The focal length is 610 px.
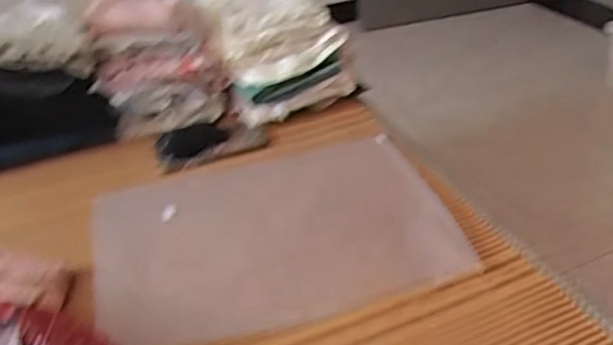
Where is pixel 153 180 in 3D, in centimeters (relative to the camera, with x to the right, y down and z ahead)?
(-23.4, 1.2, 96.1)

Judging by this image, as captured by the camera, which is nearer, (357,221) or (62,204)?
(357,221)

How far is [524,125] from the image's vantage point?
1785 millimetres

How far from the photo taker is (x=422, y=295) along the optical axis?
68.9 centimetres

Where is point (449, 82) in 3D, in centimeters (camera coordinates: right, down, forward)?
(47.8, -29.9, 202.2)

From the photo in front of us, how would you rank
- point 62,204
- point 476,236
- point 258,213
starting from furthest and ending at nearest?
point 62,204 > point 258,213 > point 476,236

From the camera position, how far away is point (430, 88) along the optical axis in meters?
2.006

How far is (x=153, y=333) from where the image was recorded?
653mm

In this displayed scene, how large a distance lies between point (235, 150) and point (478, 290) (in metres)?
0.455

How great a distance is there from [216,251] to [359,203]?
8.00 inches

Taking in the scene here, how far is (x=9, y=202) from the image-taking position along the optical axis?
94.2 centimetres

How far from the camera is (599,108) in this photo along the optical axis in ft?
5.846

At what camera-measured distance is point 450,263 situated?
72.1 centimetres

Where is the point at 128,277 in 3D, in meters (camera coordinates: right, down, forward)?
(-0.211, 0.126, 0.742)

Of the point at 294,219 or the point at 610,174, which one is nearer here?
the point at 294,219

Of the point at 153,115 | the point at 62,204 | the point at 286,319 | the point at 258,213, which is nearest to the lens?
the point at 286,319

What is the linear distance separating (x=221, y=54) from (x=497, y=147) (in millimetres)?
972

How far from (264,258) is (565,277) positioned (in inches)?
14.08

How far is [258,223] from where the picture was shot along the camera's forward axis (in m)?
0.823

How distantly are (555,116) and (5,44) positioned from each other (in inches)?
58.03

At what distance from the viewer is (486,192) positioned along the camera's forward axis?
158.1 centimetres

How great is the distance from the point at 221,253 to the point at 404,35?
2.010 meters

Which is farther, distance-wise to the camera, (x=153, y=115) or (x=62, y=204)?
(x=153, y=115)
